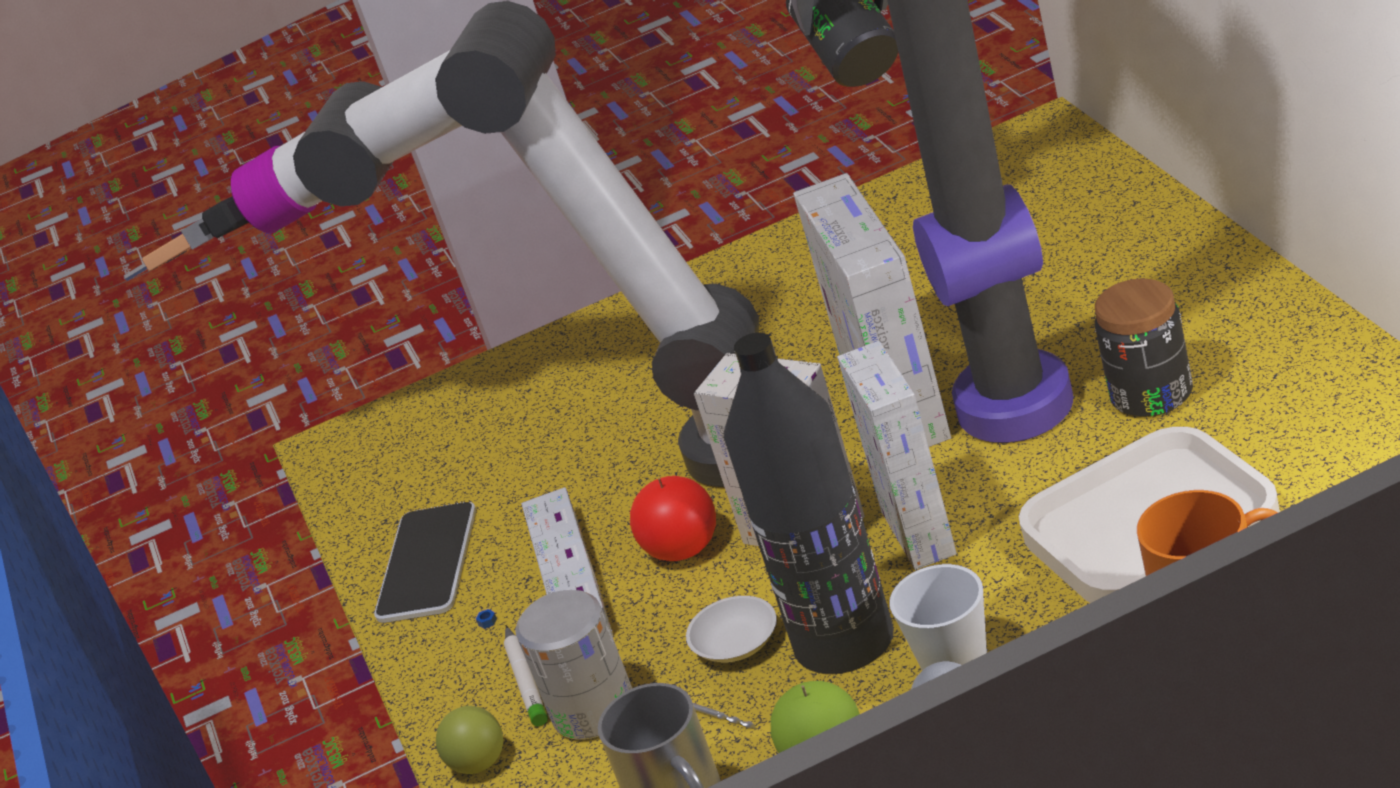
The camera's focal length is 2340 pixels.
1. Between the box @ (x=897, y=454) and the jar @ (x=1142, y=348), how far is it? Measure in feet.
~0.9 ft
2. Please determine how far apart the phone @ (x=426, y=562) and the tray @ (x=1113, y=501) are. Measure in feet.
It comes to 2.1 ft.
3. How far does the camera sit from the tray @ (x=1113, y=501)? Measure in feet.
Looks like 6.7 ft.
